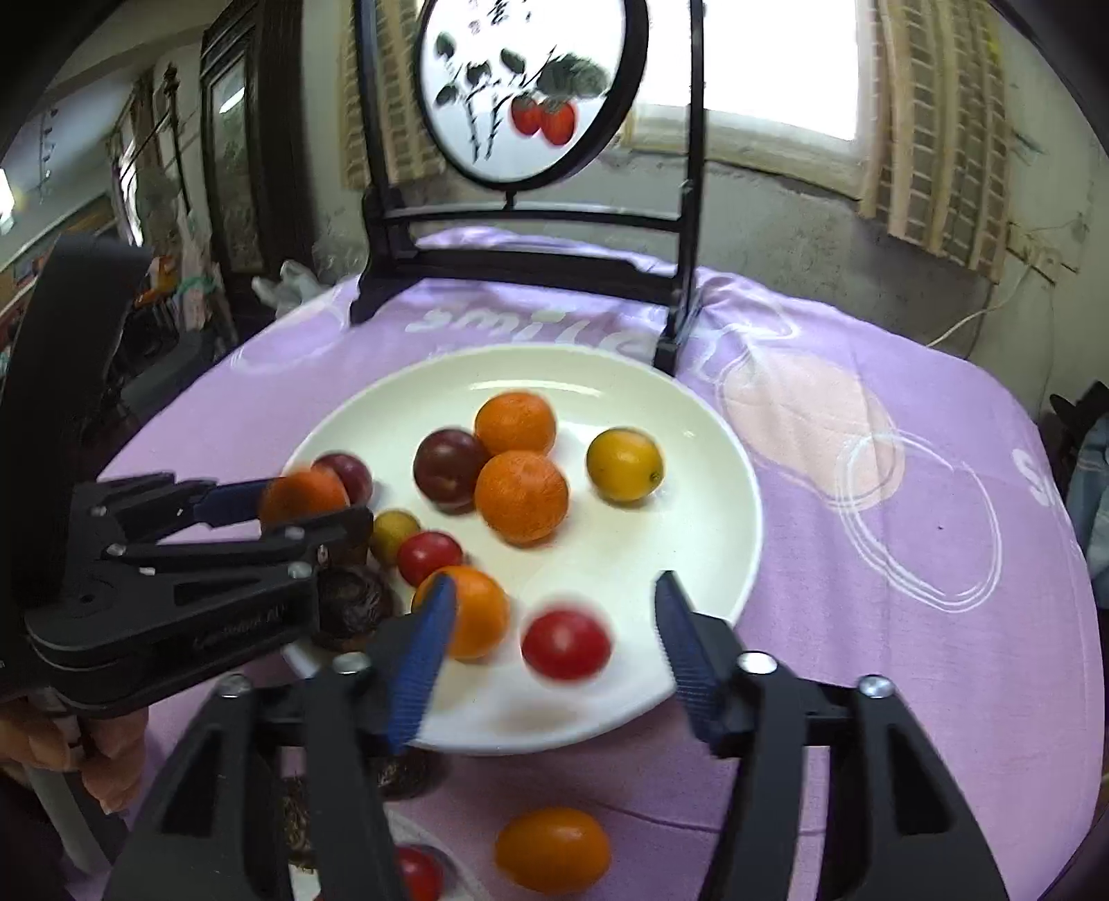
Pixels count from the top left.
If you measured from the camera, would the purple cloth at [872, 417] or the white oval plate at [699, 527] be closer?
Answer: The white oval plate is nearer the lens.
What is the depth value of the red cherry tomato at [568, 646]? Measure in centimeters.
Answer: The depth is 13.4cm.
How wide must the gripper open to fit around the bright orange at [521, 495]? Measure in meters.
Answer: Somewhere near 0.044m.
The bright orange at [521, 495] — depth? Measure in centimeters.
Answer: 18.9cm, roughly.
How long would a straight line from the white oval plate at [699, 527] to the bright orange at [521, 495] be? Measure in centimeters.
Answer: Somewhere around 8.9cm.
